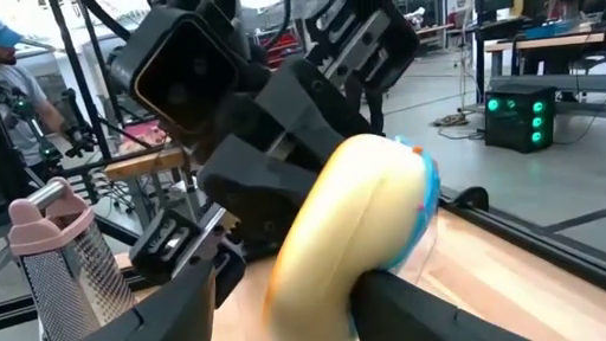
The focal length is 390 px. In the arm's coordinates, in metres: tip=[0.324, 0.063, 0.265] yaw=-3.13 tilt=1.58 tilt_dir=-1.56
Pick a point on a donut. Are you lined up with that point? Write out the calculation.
Donut: pixel (349, 242)
Where the gripper would land if lowered straight down: (288, 275)
Offset right in the picture ~ 0.017 m
Offset up in the picture ~ -0.008 m, after correcting for the viewing angle (in raw pixels, the point is above the landing spot)
Picture right, in the arm's axes = (cos(yaw), sin(yaw)) = (cos(-3.13), sin(-3.13)) = (-1.000, -0.012)
Picture up, in the arm's axes = (-sin(yaw), cos(yaw)) = (0.012, -1.000)
Move = offset right * picture right + offset up * picture up = 0.017 * (-1.000, -0.012) + (-0.008) * (0.012, -1.000) = (-0.017, 0.008) m
New position = tip + move = (0.324, 0.063) + (-0.017, 0.008) = (0.307, 0.071) m
Distance to move = sqrt((-0.017)**2 + 0.008**2) = 0.019 m
Lined up (within 0.02 m)? 0.019 < 0.02, so yes
